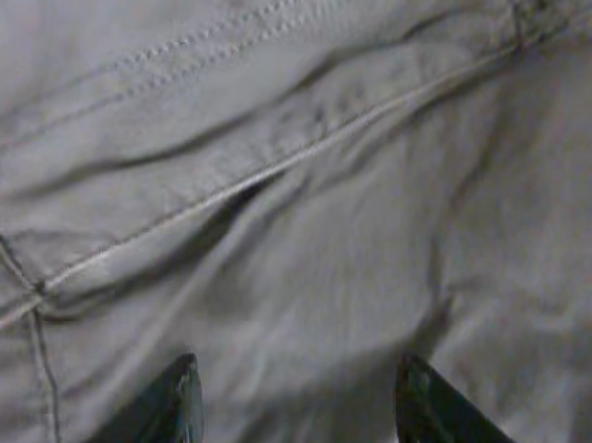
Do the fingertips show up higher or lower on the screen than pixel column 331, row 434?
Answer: Higher
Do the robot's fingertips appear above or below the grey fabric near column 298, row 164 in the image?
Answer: Below
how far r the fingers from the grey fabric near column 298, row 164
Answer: Roughly 7.1 centimeters
